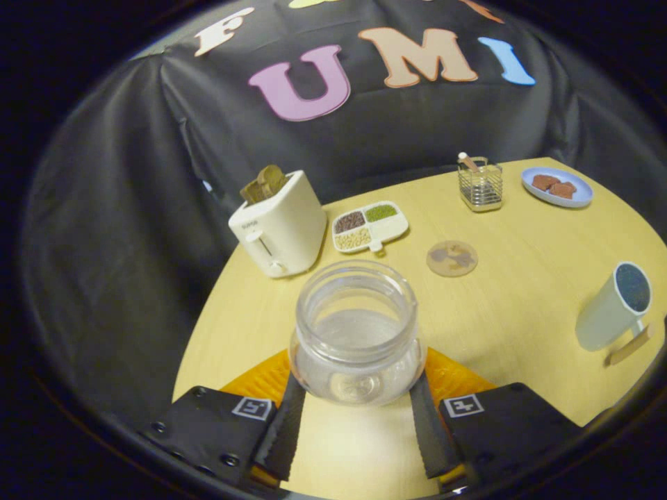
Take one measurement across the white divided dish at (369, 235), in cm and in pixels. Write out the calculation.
True size ≈ 15.9 cm
Edges: (332, 240), (405, 217)
Size in the image = √((405 − 332)² + (240 − 217)²) = 77 px
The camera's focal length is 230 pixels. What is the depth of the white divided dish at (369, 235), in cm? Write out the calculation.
Distance = focal length × true size ÷ size in the image = 230 × 15.9 ÷ 77 = 47.5 cm
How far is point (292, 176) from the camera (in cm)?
44.5
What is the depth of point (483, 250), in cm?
34.3
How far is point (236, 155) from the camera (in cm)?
60.2
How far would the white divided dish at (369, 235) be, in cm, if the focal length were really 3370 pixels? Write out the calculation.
Distance = focal length × true size ÷ size in the image = 3370 × 15.9 ÷ 77 = 695.9 cm
